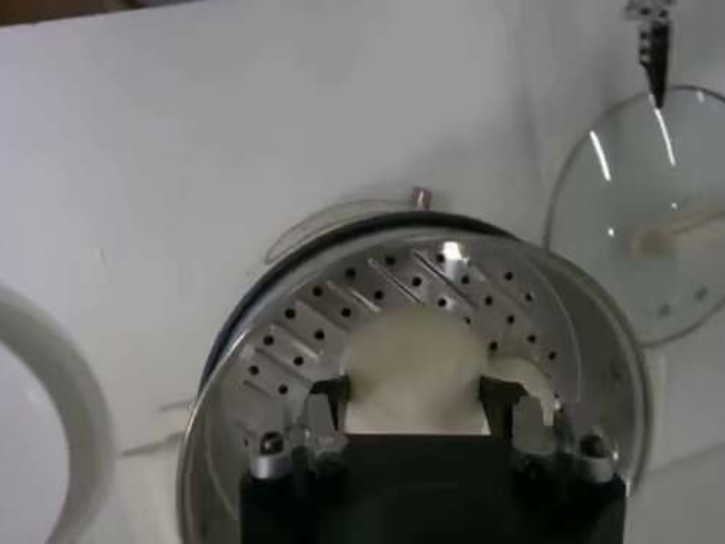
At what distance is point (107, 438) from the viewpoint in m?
0.467

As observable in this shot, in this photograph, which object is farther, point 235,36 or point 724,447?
point 724,447

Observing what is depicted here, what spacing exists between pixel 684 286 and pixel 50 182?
654 mm

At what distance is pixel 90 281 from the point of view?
43.1cm

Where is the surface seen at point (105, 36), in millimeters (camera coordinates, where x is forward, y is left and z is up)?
(390, 200, 184)

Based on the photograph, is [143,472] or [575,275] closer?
[575,275]

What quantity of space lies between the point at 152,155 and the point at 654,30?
0.405m

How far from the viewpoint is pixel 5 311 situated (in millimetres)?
425

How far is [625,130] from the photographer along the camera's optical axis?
0.485m

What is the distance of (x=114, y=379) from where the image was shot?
455 millimetres

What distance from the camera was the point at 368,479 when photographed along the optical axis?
143 millimetres

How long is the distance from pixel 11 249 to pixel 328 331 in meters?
0.286

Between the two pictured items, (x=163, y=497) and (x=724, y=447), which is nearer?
(x=163, y=497)

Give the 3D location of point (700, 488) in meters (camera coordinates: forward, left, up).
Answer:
(0.575, -0.425, -0.272)

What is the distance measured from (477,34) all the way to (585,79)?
121 mm

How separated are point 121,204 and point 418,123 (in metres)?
0.270

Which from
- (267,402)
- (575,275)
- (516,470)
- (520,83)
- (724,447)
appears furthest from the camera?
(724,447)

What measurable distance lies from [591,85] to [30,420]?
0.610m

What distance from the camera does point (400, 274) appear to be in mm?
327

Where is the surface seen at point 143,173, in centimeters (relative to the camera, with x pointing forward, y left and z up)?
(41.8, 18.3, 8.3)

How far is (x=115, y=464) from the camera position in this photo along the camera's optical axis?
47.4 cm

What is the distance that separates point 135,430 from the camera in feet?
1.540

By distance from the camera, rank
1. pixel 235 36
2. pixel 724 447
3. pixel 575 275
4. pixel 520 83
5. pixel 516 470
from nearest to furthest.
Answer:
pixel 516 470 < pixel 575 275 < pixel 235 36 < pixel 520 83 < pixel 724 447
